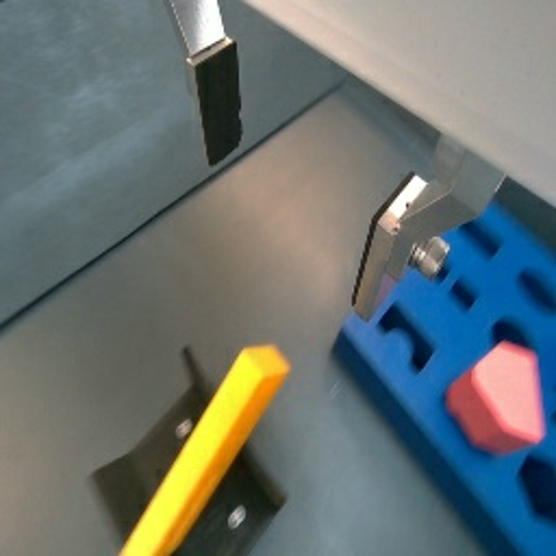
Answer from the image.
Between the spot at pixel column 333, row 309 and the spot at pixel column 51, row 344, what's the distance in centimeters? Leave out the unit.
30.2
Between the spot at pixel column 285, row 209 and the spot at pixel column 478, row 350, what's the distance in centimeters? Leave out the unit.
24.6
Between the spot at pixel column 46, row 289 and the spot at pixel column 118, row 476, what's the distance in centimeters? Leave out the unit.
18.2
The spot at pixel column 333, row 309 and the spot at pixel column 298, row 420: which is further from the camera?
spot at pixel column 333, row 309
